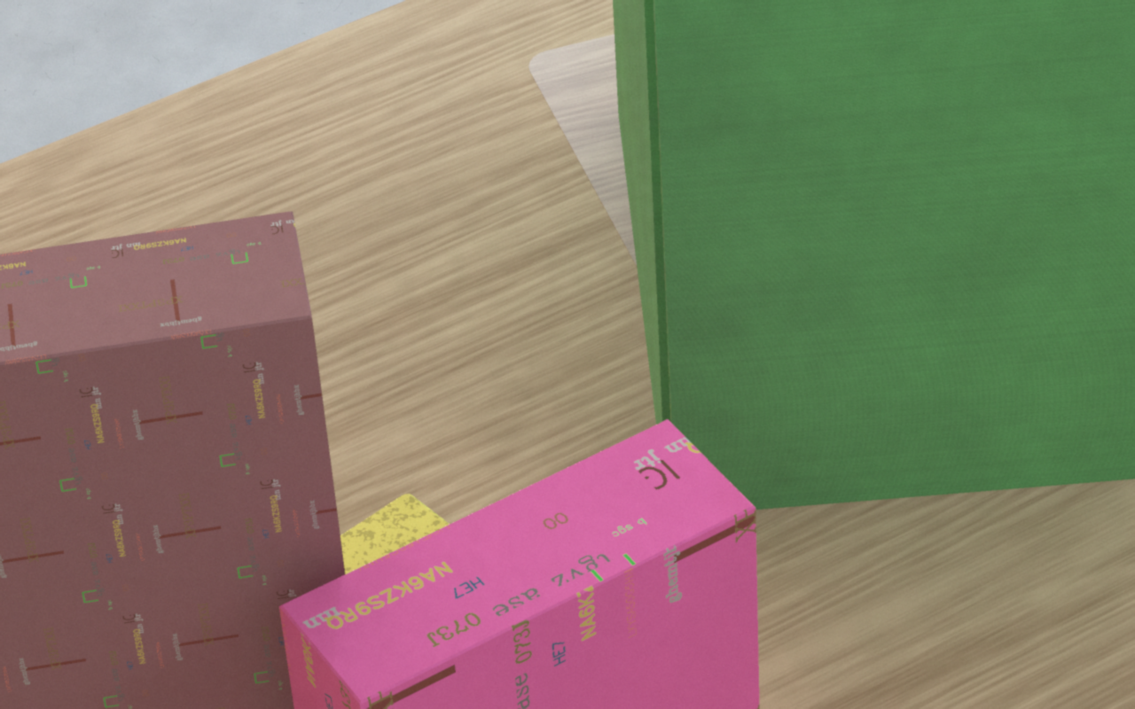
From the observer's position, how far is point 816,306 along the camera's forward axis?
1475 millimetres

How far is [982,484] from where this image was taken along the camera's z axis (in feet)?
5.085

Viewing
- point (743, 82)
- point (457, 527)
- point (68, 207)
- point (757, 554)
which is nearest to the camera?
point (457, 527)

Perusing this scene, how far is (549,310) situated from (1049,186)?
29.7 centimetres

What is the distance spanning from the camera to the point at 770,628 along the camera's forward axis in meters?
1.500

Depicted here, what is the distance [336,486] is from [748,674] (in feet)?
0.993

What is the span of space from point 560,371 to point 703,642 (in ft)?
1.107

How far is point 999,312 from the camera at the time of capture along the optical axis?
4.868 ft

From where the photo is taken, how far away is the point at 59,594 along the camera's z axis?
1.255m

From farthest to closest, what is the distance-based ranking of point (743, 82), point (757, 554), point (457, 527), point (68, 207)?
point (68, 207) → point (757, 554) → point (743, 82) → point (457, 527)

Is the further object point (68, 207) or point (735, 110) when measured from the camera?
point (68, 207)

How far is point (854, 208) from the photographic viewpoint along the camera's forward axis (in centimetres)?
144.1

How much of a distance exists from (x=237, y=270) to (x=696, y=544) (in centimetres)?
19.2

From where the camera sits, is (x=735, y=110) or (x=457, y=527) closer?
(x=457, y=527)

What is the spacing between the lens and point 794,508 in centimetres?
155.1

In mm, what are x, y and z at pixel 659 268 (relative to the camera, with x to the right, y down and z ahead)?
(37, -35, 1466)

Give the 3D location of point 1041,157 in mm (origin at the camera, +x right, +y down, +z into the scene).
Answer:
(188, -78, 1430)

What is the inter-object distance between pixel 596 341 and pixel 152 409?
45.7 cm

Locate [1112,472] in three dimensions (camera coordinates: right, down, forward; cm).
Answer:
(23.4, 5.1, 155.0)

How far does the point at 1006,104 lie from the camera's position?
1.410m

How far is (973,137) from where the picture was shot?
1421 millimetres

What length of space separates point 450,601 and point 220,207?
512 millimetres
